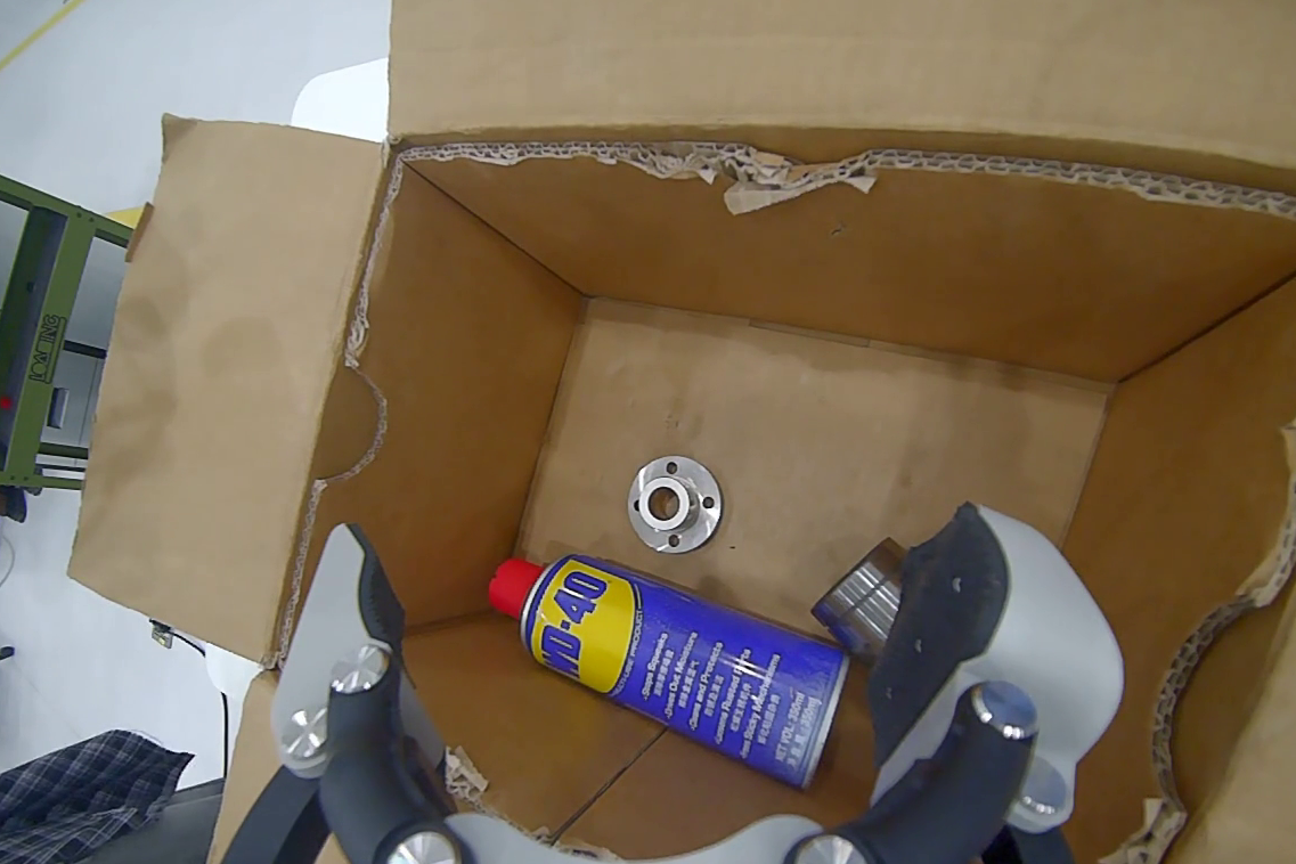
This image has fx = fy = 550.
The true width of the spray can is 6 cm.
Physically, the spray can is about 16 cm in length.
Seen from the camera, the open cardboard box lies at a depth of 22 cm.
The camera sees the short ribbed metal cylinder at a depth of 24 cm.
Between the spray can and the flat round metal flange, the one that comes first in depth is the spray can.
